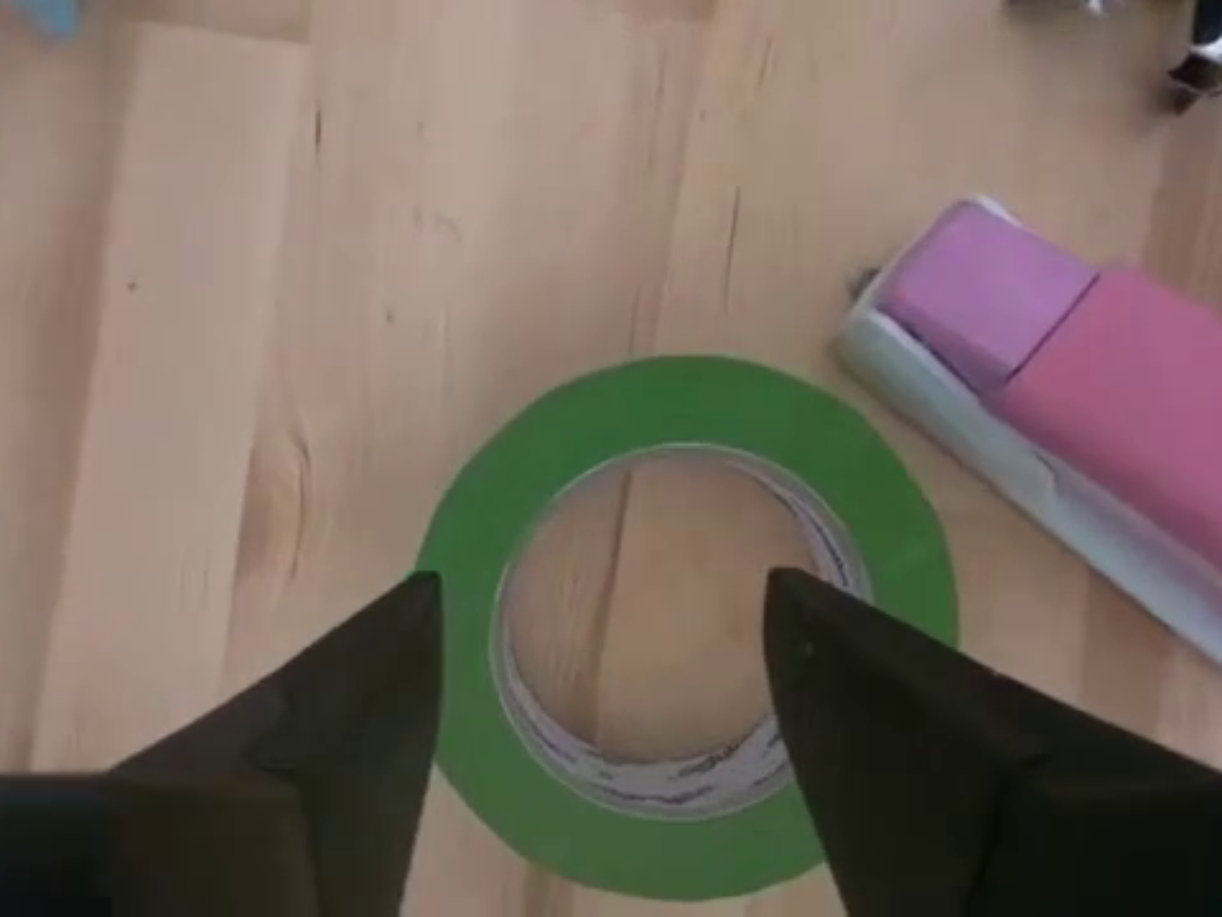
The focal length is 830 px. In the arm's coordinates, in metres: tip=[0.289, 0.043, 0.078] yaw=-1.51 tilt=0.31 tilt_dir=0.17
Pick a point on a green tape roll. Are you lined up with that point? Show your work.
Green tape roll: at (668, 829)
Spot straight below the gripper: (590, 521)
Gap right in the image: about 0.016 m
Gap up in the image: about -0.064 m
Image right, in the arm's axes = (cos(yaw), sin(yaw)) = (cos(-1.51), sin(-1.51)) = (0.061, -0.998)
Image up, in the arm's axes = (-sin(yaw), cos(yaw)) = (0.998, 0.061)
Move = gap right * image right + gap up * image up = 0.016 * (0.061, -0.998) + (-0.064) * (0.998, 0.061) = (-0.063, -0.020) m
Target = tip + move = (0.289, 0.043) + (-0.063, -0.020) = (0.226, 0.023) m
Distance to move = sqrt((-0.063)^2 + (-0.020)^2) = 0.066 m
Lined up (within 0.02 m)? 0.066 >= 0.02, so no
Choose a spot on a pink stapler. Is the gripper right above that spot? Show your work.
Pink stapler: at (1136, 421)
Spot straight below the gripper: (590, 521)
Gap right in the image: about 0.093 m
Gap up in the image: about 0.024 m
Image right, in the arm's axes = (cos(yaw), sin(yaw)) = (cos(-1.51), sin(-1.51)) = (0.061, -0.998)
Image up, in the arm's axes = (-sin(yaw), cos(yaw)) = (0.998, 0.061)
Move = gap right * image right + gap up * image up = 0.093 * (0.061, -0.998) + 0.024 * (0.998, 0.061) = (0.030, -0.091) m
Target = tip + move = (0.289, 0.043) + (0.030, -0.091) = (0.319, -0.048) m
Distance to move = sqrt(0.030^2 + (-0.091)^2) = 0.096 m
Lined up (within 0.02 m)? 0.096 >= 0.02, so no
